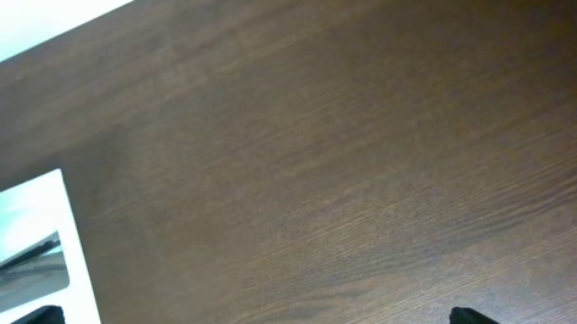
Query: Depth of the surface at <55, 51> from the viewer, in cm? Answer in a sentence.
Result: Looking through the camera, the surface at <55, 51> is about 47.0 centimetres away.
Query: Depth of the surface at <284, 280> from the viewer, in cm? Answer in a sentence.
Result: Looking through the camera, the surface at <284, 280> is about 38.3 centimetres away.
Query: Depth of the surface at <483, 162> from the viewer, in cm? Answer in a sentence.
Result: Looking through the camera, the surface at <483, 162> is about 40.9 centimetres away.
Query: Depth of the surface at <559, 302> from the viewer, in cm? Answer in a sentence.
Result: Looking through the camera, the surface at <559, 302> is about 37.0 centimetres away.
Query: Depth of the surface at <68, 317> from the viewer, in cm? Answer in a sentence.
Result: Looking through the camera, the surface at <68, 317> is about 36.0 centimetres away.
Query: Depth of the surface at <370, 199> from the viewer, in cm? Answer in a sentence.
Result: Looking through the camera, the surface at <370, 199> is about 40.3 centimetres away.
